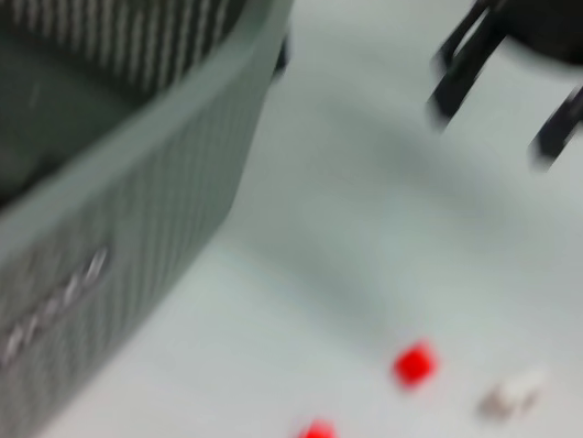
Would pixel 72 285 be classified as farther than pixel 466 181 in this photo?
No

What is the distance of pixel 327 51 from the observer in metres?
0.488

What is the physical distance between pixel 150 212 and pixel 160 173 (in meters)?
0.018

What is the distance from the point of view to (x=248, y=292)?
34.1 centimetres

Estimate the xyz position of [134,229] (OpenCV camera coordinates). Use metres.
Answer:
(-0.055, 0.004, 0.235)

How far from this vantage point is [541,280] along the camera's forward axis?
0.395m

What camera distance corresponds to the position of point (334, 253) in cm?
37.0

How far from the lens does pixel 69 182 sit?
0.596ft

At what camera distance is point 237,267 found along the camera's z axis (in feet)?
1.144

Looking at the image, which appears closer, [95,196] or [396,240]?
[95,196]

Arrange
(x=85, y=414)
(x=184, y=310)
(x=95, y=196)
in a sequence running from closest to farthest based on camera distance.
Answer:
(x=95, y=196) → (x=85, y=414) → (x=184, y=310)

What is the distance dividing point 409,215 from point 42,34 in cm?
24.3

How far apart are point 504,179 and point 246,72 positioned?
23.8 centimetres

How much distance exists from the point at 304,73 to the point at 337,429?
0.254m

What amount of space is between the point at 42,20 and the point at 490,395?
12.75 inches

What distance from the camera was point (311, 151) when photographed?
0.418 meters

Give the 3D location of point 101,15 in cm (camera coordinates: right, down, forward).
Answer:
(-10.5, -11.3, 37.5)

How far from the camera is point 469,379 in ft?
1.115

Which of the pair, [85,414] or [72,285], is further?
[85,414]

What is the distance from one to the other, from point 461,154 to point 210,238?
0.624 ft

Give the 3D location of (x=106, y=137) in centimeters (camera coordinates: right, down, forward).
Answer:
(-10.5, -4.7, 38.0)

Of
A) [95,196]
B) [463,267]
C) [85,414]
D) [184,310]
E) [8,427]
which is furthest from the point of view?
[463,267]

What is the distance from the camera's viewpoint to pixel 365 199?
402mm
